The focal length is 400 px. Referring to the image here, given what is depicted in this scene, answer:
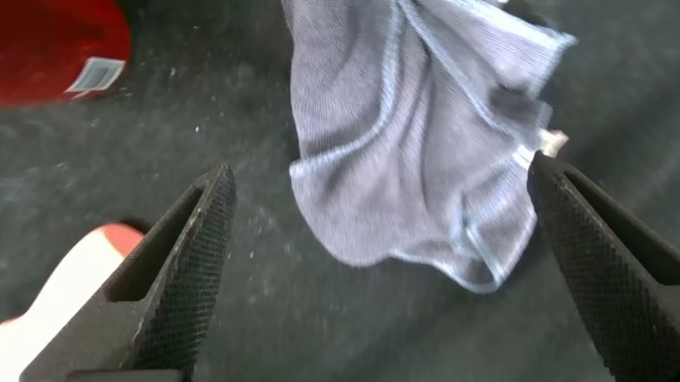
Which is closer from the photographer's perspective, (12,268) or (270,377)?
(12,268)

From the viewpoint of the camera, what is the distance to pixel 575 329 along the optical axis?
0.878 feet

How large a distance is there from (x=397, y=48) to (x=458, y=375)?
8.47 inches

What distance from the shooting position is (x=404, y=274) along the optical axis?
0.237 meters

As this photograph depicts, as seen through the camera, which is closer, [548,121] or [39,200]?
[39,200]

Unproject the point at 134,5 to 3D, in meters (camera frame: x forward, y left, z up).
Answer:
(0.179, 0.093, 0.084)

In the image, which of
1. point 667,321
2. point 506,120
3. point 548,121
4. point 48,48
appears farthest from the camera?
point 548,121

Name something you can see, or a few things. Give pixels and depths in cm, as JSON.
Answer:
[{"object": "red can", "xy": [33, 34], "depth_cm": 11.4}, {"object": "grey cloth", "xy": [419, 126], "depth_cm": 18.0}, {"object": "pink bottle", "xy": [50, 310], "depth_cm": 18.4}]

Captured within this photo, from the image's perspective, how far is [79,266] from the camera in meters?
0.183

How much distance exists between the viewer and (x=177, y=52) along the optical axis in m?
0.186

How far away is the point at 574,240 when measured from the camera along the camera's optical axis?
0.309 feet

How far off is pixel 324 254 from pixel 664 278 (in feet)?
0.549

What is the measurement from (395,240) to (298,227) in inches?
2.15

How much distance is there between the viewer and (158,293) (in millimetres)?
75

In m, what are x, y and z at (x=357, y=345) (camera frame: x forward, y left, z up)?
(0.246, -0.011, -0.096)

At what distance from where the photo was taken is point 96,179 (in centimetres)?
19.8

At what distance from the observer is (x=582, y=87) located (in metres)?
0.219

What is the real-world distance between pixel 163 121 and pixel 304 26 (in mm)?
85
